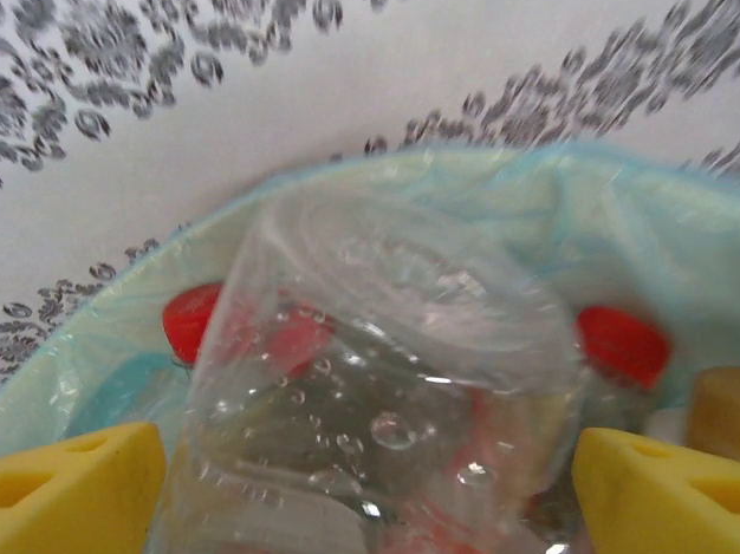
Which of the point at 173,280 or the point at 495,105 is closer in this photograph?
the point at 173,280

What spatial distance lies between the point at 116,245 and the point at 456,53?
0.215 m

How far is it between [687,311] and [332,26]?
0.181 m

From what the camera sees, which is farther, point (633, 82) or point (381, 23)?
point (633, 82)

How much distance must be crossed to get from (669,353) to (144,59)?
0.229 m

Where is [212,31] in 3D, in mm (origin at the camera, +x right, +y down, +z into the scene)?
(-68, -106, 198)

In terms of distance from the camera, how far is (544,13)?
0.234m

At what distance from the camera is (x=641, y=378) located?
0.476ft

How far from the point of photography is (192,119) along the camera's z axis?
0.224 metres

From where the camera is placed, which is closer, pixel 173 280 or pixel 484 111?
pixel 173 280

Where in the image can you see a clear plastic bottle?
[384, 382]

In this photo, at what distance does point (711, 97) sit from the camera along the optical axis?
307mm

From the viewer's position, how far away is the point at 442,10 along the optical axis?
218 mm

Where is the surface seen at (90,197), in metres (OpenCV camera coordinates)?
(-0.145, -0.041, 0.238)

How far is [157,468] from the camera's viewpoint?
0.305 ft

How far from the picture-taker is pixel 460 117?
266 millimetres

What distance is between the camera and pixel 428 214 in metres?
0.165

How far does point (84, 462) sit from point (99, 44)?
0.604ft

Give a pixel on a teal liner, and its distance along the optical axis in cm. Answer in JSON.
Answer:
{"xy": [502, 193], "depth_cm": 14.9}
